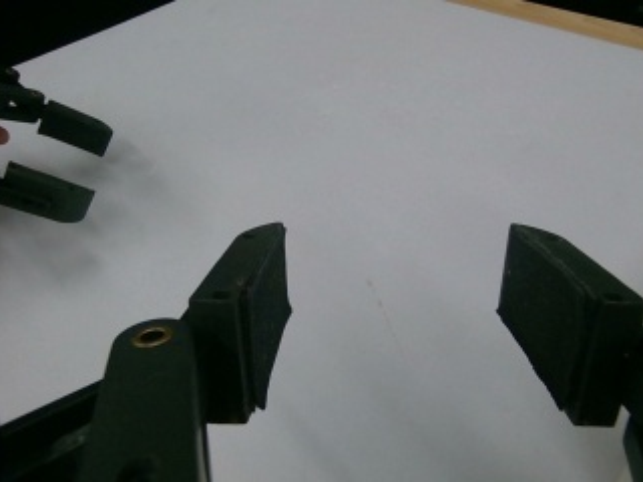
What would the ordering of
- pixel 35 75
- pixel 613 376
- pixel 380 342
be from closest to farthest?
1. pixel 613 376
2. pixel 380 342
3. pixel 35 75

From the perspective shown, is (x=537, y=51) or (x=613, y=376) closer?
(x=613, y=376)

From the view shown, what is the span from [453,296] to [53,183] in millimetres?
221

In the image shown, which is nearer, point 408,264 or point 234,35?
point 408,264

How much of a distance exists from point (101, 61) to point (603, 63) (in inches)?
17.94

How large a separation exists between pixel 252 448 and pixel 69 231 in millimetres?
193

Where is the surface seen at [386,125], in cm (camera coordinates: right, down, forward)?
(4.9, -8.5, 32.0)

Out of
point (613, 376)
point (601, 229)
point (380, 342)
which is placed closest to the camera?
point (613, 376)

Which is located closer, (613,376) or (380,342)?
(613,376)

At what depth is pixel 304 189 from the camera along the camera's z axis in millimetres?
289

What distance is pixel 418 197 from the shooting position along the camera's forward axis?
26.9 cm

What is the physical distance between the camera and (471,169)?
279 millimetres

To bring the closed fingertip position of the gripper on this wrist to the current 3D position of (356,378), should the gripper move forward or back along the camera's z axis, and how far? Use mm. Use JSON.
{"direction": "forward", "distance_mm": 93}

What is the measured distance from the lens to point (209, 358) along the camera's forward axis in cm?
7.5

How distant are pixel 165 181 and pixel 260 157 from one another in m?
0.067

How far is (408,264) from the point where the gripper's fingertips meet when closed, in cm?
13.2

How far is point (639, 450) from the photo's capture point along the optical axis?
64 mm

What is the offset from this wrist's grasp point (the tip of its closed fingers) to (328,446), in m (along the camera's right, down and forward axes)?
(-0.015, 0.082, 0.076)

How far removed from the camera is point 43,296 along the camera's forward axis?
262mm

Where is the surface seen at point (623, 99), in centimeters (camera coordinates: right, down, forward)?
(22.3, -10.5, 30.3)

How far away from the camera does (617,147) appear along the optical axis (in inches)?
10.75

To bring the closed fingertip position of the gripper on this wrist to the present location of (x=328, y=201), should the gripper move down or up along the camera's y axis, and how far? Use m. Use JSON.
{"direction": "up", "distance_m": 0.031}

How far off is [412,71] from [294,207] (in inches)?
6.85

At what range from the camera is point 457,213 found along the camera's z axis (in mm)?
257

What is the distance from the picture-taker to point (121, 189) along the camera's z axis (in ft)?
1.033

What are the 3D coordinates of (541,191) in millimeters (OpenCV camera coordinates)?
(135, -30, 258)

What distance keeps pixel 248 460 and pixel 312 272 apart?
9.9 centimetres
